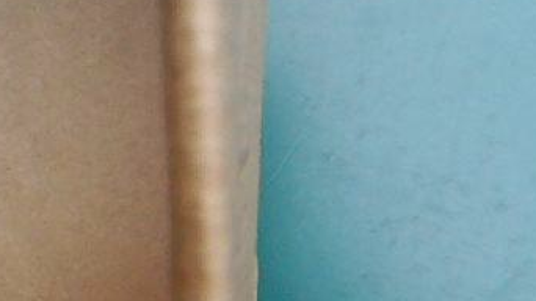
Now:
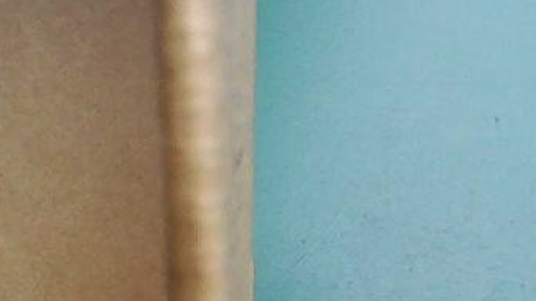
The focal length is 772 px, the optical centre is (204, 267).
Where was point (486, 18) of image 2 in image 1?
out of view
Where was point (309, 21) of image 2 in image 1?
out of view
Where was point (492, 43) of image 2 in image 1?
out of view
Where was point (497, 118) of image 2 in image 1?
out of view
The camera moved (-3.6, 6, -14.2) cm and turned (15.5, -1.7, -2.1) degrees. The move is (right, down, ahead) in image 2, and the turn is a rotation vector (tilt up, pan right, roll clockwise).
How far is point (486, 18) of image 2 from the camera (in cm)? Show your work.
Match in image 1: out of view, so can't triangulate
Depth ≈ 41.4 cm
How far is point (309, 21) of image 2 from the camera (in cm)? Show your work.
Match in image 1: out of view, so can't triangulate
Depth ≈ 43.0 cm
